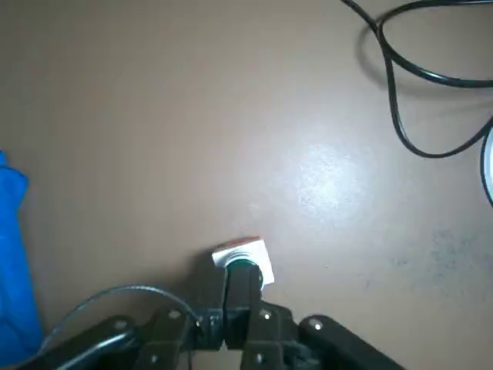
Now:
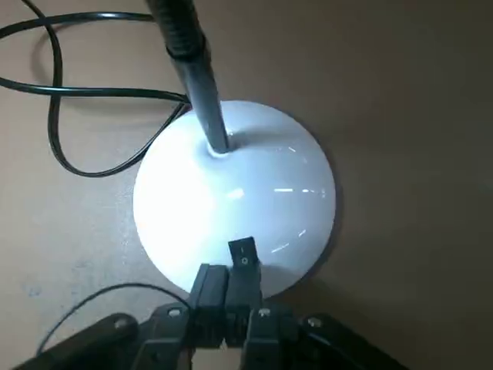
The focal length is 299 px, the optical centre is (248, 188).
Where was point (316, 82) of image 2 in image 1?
out of view
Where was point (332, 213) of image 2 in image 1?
out of view
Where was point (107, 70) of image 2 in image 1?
[433, 58]
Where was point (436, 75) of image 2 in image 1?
out of view
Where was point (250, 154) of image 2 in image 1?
out of view
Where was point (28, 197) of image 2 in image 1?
[382, 181]
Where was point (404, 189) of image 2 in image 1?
out of view
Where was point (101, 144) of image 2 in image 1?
[440, 127]
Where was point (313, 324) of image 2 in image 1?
on the gripper
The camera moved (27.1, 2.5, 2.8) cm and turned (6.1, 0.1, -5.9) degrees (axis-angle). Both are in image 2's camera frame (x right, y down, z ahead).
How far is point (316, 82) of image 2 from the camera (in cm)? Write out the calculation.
In image 1: out of view, so can't triangulate
Depth ≈ 22.2 cm
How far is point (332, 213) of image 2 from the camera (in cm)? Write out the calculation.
In image 1: out of view, so can't triangulate
Depth ≈ 20.4 cm
